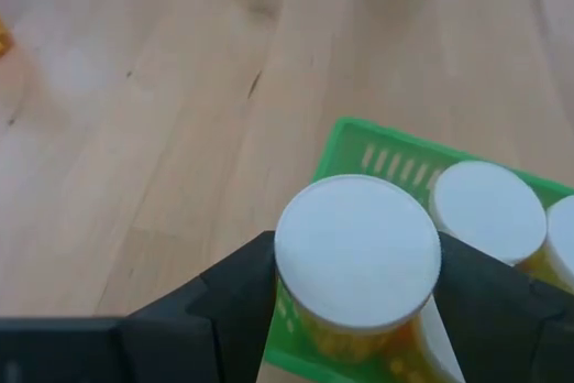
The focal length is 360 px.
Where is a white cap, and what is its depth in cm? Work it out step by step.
Location: (355, 240)
Opposite edges: (283, 214), (431, 289)
Apparent size = sqrt((431 - 283)^2 + (289 - 214)^2) = 166 px
Actual size: about 4.3 cm
Distance = focal length * actual size / apparent size = 360 * 4.3 / 166 = 9.3 cm
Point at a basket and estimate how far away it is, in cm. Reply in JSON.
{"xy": [373, 150], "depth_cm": 17.7}
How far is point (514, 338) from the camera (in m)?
0.066
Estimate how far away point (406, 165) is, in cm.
17.7
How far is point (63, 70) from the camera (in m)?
0.244
